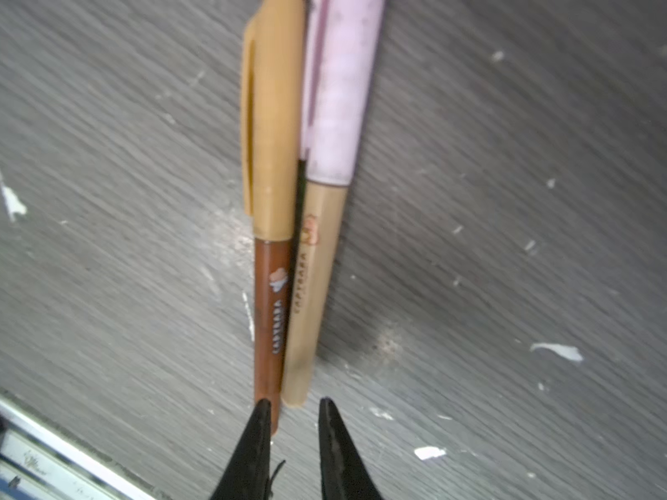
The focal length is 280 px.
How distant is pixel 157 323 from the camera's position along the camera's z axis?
0.106 metres

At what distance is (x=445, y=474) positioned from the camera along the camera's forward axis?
0.120 m

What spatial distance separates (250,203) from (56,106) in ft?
0.242

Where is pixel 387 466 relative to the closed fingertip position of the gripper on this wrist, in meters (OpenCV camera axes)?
(0.023, -0.004, -0.027)

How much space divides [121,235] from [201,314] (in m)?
0.040

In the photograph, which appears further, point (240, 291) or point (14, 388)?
point (14, 388)

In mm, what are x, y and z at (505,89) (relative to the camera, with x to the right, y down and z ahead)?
(44, -39, 79)

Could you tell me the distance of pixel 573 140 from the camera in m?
0.083

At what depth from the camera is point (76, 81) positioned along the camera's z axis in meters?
0.081

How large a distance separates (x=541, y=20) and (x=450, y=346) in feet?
0.290

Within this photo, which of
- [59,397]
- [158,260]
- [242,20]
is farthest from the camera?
[59,397]

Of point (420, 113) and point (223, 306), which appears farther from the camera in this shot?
point (223, 306)

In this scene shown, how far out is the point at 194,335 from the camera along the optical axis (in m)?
0.107

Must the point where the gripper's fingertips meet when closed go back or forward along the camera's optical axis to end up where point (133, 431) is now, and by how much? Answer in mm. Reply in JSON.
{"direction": "forward", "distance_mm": 31}

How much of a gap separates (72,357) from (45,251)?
0.048 m

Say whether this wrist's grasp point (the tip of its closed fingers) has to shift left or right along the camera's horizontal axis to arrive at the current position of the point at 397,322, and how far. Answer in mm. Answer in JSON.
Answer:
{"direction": "right", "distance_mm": 32}

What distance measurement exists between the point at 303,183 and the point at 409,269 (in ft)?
0.141

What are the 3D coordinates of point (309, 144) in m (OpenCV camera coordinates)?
(-0.007, -0.026, 0.074)

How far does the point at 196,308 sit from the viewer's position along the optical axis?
0.338 ft

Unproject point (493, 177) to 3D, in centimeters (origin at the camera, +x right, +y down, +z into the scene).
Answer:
(4.5, -1.9, 8.6)

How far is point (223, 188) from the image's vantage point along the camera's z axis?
0.089 m

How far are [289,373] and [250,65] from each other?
0.090 metres

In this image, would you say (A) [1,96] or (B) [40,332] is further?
(B) [40,332]

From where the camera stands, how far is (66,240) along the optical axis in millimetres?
97

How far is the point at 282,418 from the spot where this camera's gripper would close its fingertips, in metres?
0.029

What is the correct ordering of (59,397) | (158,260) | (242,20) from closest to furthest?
(242,20) → (158,260) → (59,397)

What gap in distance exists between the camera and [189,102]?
0.269 ft
